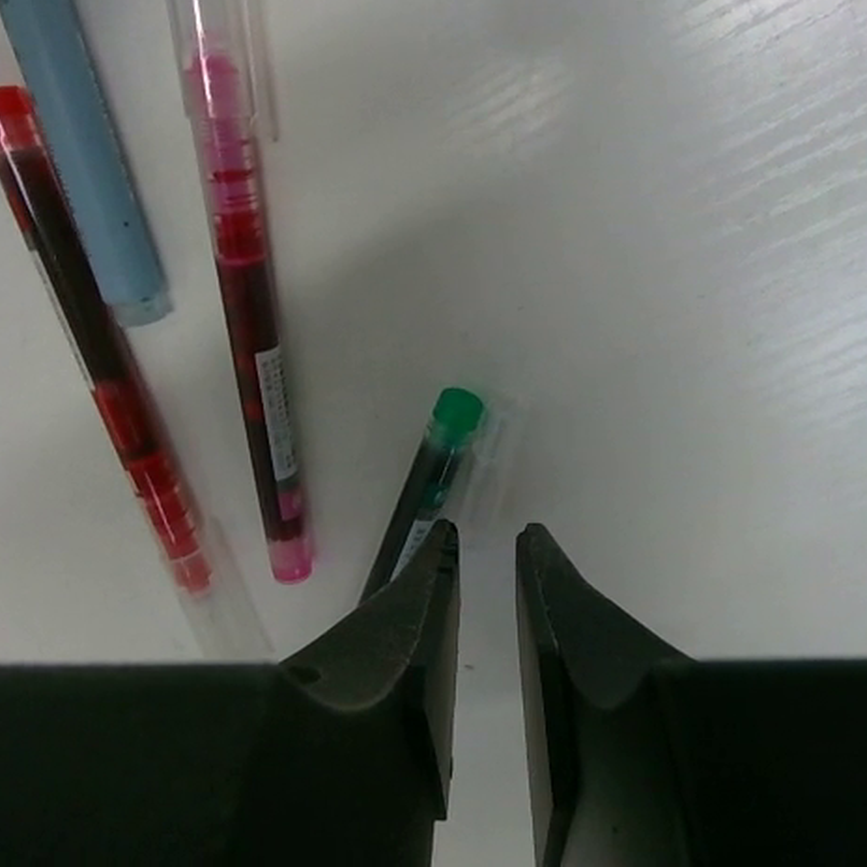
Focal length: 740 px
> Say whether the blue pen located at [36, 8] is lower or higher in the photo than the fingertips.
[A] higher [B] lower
[A] higher
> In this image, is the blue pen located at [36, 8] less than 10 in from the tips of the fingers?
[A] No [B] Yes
[B] Yes
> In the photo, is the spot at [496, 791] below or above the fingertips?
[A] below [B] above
[A] below
